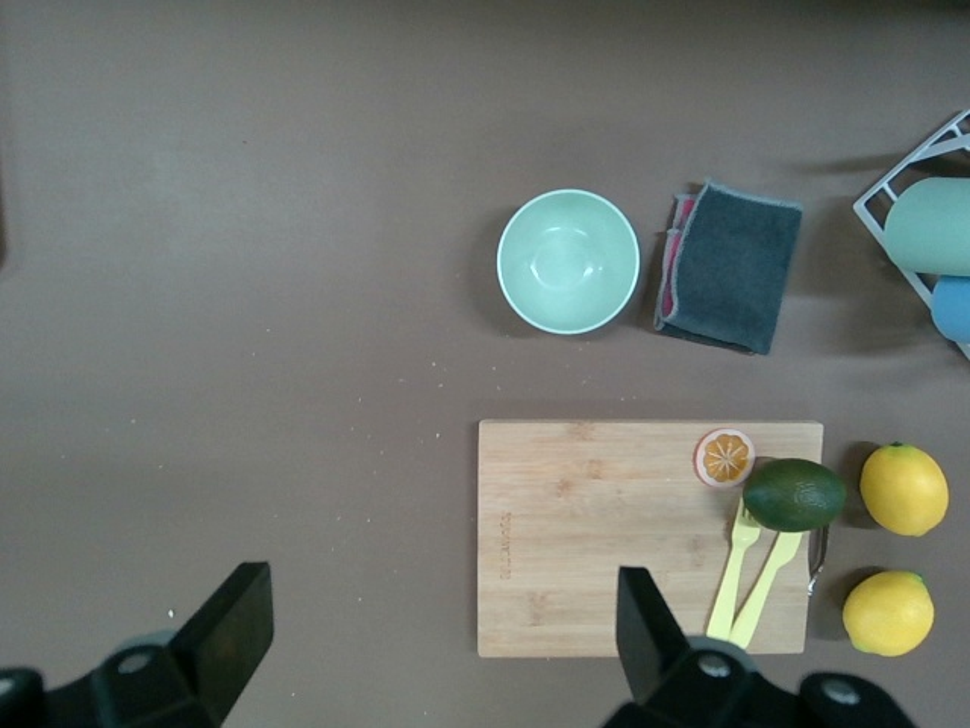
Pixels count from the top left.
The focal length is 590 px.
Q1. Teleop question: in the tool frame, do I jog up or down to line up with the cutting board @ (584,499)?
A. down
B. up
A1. A

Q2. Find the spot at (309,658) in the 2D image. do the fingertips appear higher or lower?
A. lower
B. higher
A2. B

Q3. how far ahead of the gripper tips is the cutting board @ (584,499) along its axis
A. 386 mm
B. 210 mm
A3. A

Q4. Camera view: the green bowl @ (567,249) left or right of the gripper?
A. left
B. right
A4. B

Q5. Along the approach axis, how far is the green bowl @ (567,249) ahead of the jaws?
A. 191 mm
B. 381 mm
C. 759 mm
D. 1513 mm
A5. B

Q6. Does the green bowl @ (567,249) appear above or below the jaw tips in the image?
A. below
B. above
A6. B

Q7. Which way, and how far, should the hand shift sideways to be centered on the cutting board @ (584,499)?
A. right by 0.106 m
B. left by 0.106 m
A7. A

